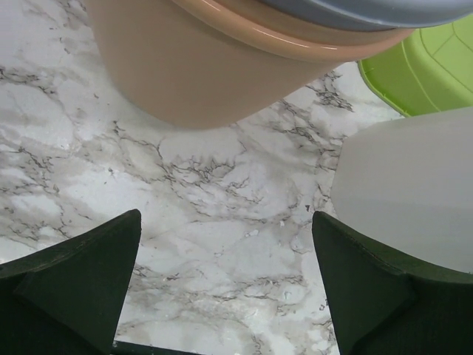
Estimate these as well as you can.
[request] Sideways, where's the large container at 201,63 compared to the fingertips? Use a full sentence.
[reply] Centering the tool tip on the large container at 201,63 calls for a sideways translation of 15 mm left.
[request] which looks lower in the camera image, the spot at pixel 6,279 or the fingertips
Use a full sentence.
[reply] The spot at pixel 6,279 is lower in the camera image.
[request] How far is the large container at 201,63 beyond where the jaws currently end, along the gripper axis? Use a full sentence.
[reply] Along the gripper's pointing direction, the large container at 201,63 lies ahead of the fingertips by 79 mm.
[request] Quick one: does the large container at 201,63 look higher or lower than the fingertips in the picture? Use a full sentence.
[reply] The large container at 201,63 is higher in the picture.
